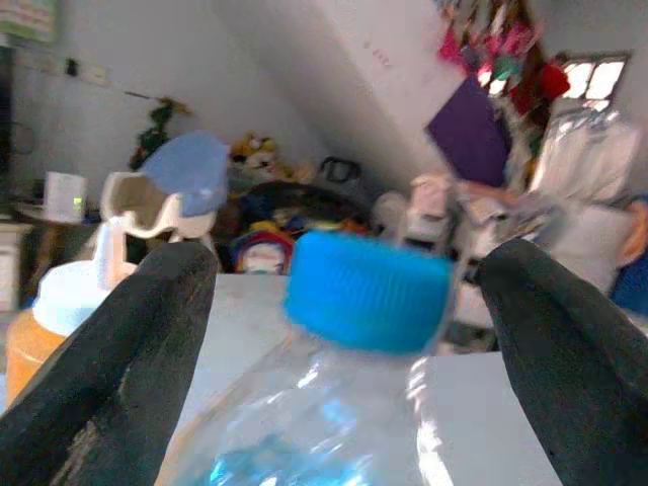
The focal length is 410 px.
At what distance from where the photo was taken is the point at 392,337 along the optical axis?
7.0 cm

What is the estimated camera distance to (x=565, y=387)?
68 mm

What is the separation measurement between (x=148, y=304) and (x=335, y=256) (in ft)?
0.107

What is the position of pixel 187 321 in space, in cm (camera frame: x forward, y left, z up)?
(7.9, 2.7, -1.6)

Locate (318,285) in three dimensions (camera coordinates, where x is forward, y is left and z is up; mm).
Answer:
(78, 1, -9)

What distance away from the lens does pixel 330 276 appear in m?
0.075

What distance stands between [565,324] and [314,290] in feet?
0.144

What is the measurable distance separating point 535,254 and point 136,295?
7.7 cm

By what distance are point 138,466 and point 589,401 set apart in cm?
7.1

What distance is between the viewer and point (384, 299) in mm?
69

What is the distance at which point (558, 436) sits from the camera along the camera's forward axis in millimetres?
70

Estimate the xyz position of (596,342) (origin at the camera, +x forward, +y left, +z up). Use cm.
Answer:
(6.2, -4.1, -1.6)

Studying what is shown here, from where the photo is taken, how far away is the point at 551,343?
0.071 meters

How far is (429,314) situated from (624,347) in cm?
2.8

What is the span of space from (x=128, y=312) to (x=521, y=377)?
0.240 ft

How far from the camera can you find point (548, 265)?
0.079 m

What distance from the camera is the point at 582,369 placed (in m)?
0.064

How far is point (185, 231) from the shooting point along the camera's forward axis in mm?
1229
